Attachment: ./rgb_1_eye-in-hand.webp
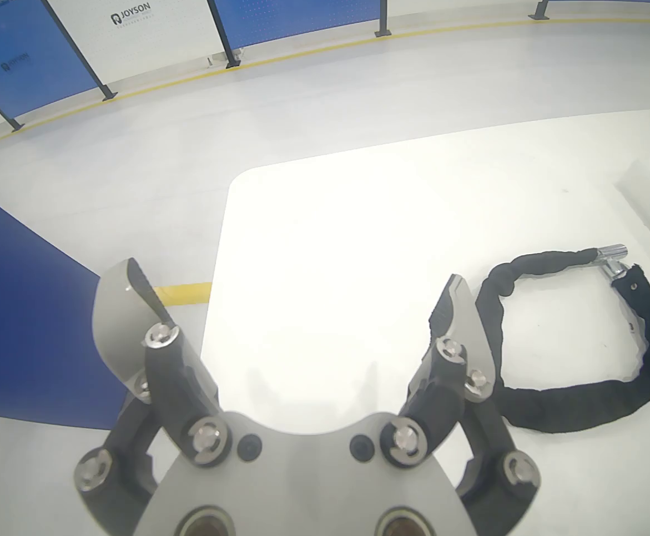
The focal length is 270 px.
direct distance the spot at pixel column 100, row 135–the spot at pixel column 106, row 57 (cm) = 98
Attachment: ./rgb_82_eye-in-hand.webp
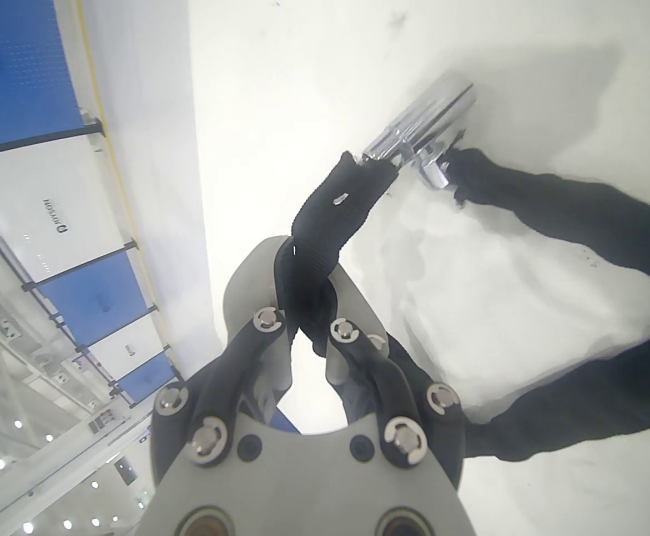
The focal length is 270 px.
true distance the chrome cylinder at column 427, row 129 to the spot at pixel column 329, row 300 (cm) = 8
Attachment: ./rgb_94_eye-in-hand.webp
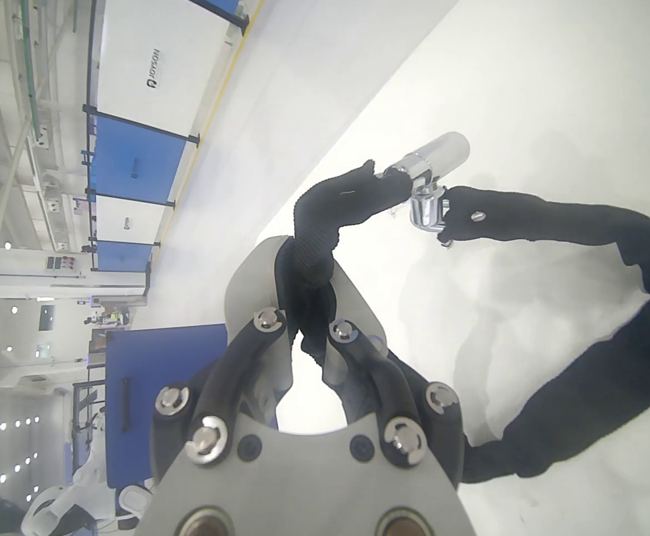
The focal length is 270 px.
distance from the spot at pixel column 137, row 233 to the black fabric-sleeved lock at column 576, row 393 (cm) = 527
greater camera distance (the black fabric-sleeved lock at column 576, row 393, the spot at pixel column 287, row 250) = black fabric-sleeved lock at column 576, row 393
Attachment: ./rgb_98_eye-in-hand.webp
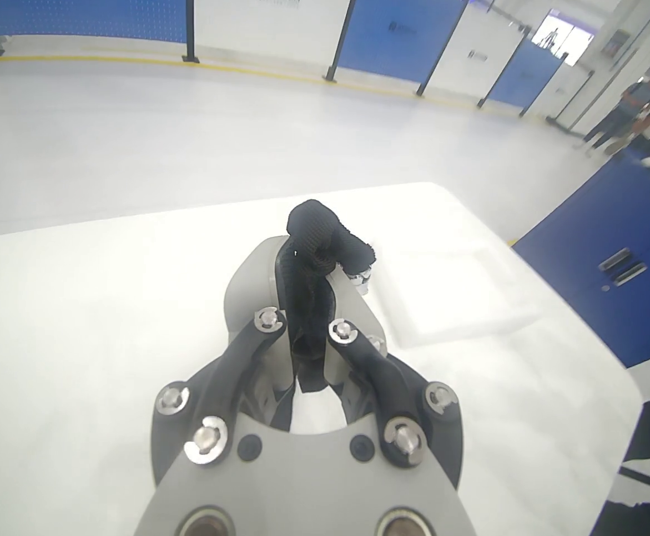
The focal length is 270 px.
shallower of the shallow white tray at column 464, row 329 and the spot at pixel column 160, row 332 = spot at pixel column 160, row 332
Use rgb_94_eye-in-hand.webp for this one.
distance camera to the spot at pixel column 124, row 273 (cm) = 446
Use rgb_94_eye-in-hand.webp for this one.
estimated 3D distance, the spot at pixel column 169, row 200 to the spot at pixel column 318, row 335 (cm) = 473
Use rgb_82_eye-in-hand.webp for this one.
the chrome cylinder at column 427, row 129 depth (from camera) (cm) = 11
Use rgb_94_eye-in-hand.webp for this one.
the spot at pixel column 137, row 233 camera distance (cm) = 422
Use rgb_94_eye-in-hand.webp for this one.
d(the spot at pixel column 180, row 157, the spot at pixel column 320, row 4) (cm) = 279
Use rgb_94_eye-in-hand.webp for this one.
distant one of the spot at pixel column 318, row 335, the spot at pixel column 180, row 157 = spot at pixel column 180, row 157
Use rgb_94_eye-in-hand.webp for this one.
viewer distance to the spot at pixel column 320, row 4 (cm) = 147
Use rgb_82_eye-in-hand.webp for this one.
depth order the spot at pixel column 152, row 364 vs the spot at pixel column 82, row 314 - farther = spot at pixel column 152, row 364
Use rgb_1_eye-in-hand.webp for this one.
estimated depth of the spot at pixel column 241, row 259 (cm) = 40
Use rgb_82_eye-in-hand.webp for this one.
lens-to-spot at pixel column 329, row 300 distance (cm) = 12
